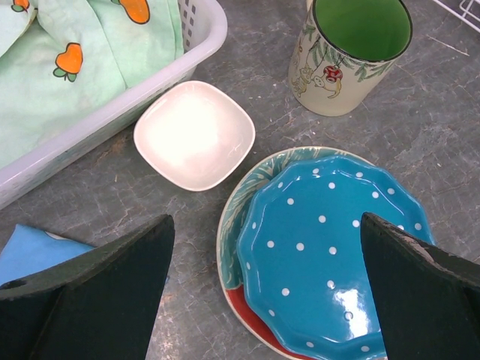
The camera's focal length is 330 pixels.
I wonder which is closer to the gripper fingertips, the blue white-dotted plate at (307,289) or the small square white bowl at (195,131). The blue white-dotted plate is nearest.
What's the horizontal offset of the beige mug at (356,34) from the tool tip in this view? Best guess: 0.103 m right.
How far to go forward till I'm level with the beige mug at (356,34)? Around 0.282 m to go.
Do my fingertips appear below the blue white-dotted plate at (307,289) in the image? No.
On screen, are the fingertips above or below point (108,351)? The fingertips appear above point (108,351) in the photo.
